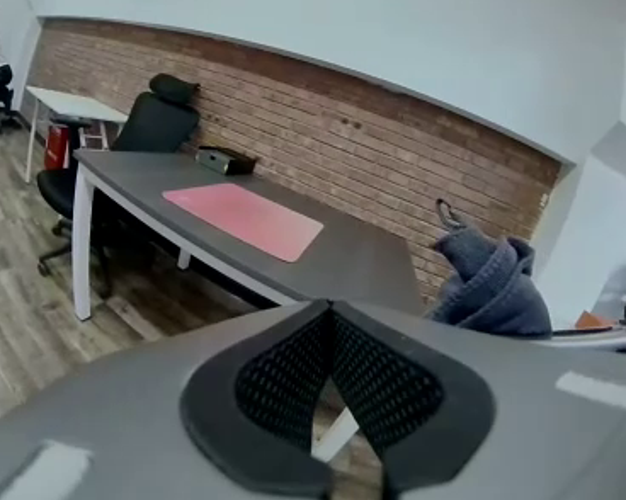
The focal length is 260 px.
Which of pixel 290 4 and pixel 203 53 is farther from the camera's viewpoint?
pixel 203 53

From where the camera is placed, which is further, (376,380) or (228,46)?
(228,46)

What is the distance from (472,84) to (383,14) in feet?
1.747

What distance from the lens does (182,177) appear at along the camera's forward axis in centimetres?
89.7

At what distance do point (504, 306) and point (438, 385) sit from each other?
0.087 metres

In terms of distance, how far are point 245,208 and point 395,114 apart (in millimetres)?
846

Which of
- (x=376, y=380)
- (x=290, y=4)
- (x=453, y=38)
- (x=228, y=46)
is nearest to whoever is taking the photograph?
(x=376, y=380)

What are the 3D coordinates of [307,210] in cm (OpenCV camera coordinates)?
(-2.7, -17.4, 112.2)

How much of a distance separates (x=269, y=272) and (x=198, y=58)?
153.9 cm

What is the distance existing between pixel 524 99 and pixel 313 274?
117.4 cm

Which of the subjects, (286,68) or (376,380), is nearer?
(376,380)

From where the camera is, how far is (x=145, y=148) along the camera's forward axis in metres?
1.272

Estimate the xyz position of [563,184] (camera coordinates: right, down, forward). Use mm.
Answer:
(1239, -242, 915)

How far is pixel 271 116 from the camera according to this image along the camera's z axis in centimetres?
125.0

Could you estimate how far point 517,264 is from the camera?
0.123 m

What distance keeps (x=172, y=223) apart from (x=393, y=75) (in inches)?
41.16

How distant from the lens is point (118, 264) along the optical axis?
140.8 cm

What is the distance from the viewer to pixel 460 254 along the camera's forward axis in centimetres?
13.4

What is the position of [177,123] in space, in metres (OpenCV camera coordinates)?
(-0.801, -0.689, 1.268)

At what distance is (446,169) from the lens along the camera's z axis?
43.70 inches

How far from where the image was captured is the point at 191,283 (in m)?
1.583

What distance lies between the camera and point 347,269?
29.44 inches

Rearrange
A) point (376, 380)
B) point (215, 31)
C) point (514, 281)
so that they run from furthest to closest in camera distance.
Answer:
point (215, 31), point (514, 281), point (376, 380)
